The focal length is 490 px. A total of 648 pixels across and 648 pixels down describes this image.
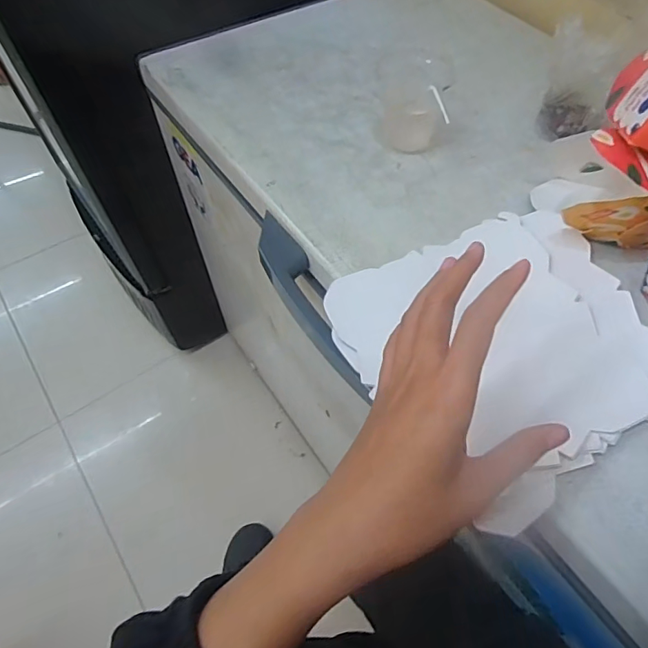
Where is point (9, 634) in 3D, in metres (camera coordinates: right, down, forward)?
(-0.702, 0.693, 1.209)

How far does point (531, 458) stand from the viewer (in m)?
0.224

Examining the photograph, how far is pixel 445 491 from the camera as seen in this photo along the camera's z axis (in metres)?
0.210

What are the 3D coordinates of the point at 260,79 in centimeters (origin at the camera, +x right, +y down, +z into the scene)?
(-9.2, -36.4, 70.6)

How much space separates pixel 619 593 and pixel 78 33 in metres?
0.893

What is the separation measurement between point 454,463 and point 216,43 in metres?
0.805

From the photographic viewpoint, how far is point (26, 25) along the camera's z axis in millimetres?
638

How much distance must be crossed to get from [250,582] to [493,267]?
37.6 cm

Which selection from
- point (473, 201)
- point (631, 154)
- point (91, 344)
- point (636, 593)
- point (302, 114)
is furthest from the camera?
point (91, 344)

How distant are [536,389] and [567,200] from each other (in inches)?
10.42

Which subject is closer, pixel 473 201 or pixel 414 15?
pixel 473 201

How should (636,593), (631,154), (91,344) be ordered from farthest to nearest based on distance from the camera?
(91,344)
(631,154)
(636,593)

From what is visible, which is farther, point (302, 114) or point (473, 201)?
point (302, 114)

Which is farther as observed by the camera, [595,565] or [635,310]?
[635,310]

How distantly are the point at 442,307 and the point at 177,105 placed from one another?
609 mm

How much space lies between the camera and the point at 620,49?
0.570 meters

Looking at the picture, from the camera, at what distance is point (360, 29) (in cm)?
75.5

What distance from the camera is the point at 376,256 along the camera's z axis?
52.1 centimetres

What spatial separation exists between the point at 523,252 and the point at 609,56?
1.047 feet

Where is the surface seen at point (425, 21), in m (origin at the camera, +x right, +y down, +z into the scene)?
(0.165, -0.489, 0.741)

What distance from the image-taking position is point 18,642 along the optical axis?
122.3 cm

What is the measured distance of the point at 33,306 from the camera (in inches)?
59.80

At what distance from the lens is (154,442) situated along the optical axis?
4.631 ft
